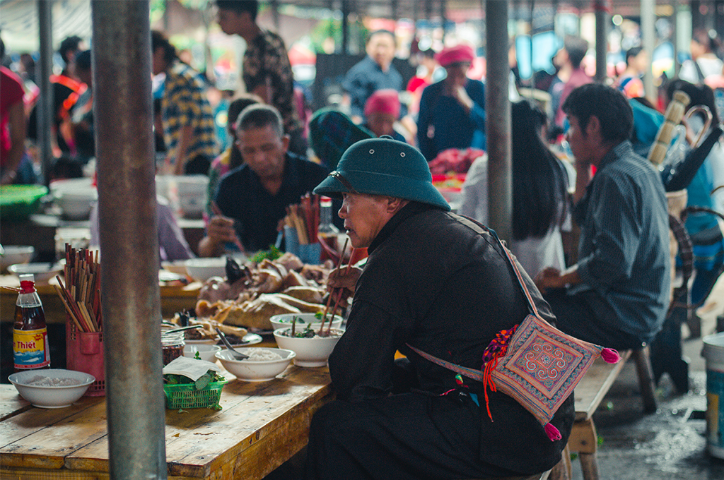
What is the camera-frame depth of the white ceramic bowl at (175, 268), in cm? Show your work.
Opposite edges: (161, 265), (185, 267)
Real span across the line of sight ≈ 12.6 cm
Span in pixels = √((185 − 161)² + (267 − 265)²) = 24 px
Focal length ≈ 790 px
Distance = focal length × real span ÷ span in pixels = 790 × 12.6 ÷ 24 = 414.8 cm
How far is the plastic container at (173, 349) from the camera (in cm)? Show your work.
Opposite edges: (162, 329), (165, 365)
Real span across the line of sight ≈ 10.7 cm
Span in pixels = √((165 − 162)² + (365 − 329)²) = 36 px
Distance = focal length × real span ÷ span in pixels = 790 × 10.7 ÷ 36 = 234.8 cm
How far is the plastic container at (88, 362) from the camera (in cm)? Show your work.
Opposite edges: (66, 322), (104, 395)
Real span across the line of sight ≈ 23.8 cm
Span in pixels = √((104 − 66)² + (395 − 322)²) = 82 px
Distance = focal length × real span ÷ span in pixels = 790 × 23.8 ÷ 82 = 229.3 cm
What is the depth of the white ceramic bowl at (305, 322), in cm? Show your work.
Opposite edges: (271, 323), (343, 319)
Real span across the line of sight ≈ 26.1 cm
Span in pixels = √((343 − 271)² + (323 − 319)²) = 72 px
Distance = focal length × real span ÷ span in pixels = 790 × 26.1 ÷ 72 = 286.4 cm
